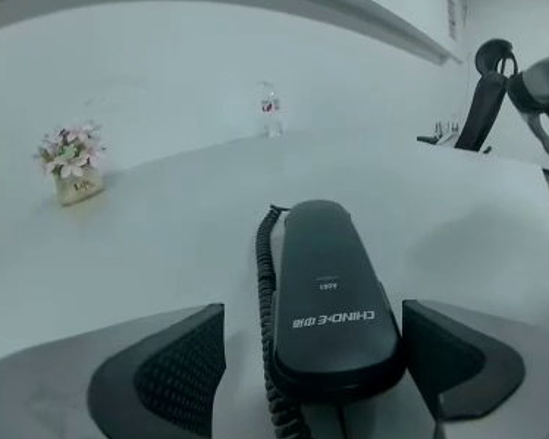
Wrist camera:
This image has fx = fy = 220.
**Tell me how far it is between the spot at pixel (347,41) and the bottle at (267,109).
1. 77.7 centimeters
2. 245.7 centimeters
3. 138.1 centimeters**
1

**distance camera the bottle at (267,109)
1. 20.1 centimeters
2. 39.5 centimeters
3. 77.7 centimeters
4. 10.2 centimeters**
3

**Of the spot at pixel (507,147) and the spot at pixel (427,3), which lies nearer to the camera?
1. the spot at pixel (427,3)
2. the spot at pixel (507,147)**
1

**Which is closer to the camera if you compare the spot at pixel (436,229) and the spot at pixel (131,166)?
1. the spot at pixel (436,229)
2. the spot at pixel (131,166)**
1

